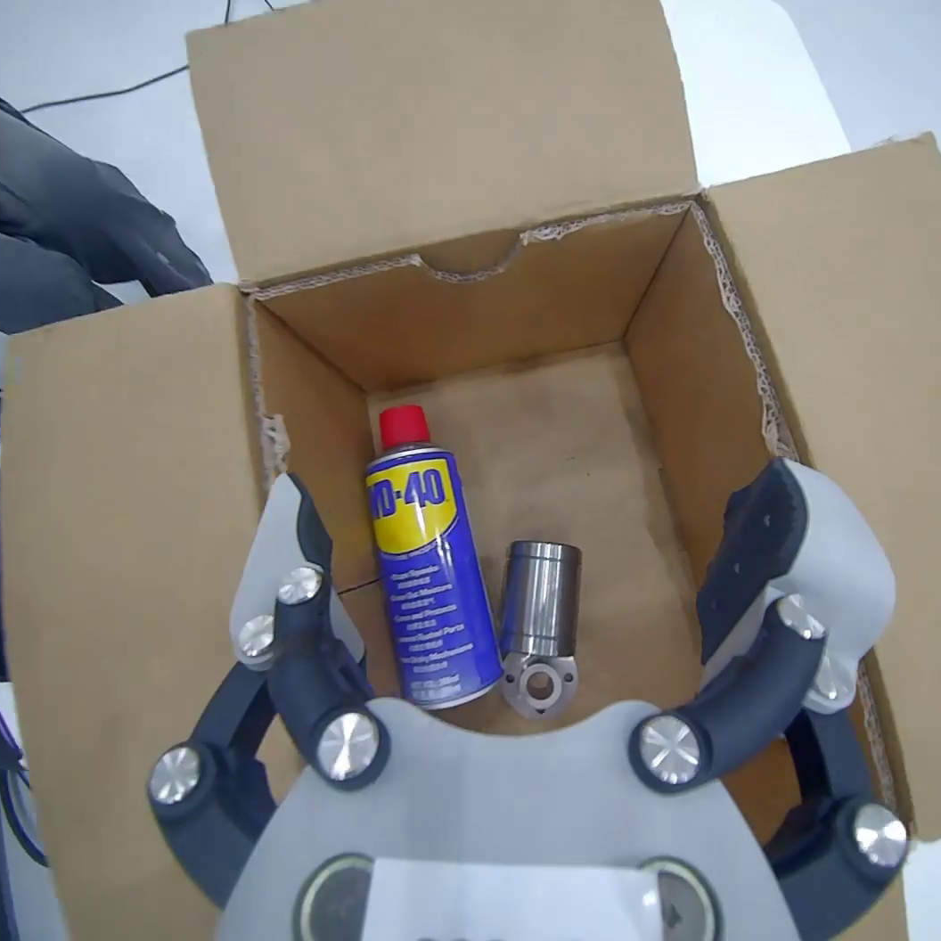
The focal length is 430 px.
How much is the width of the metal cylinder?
5.0 centimetres.

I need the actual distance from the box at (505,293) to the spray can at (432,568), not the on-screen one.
17.2 centimetres.

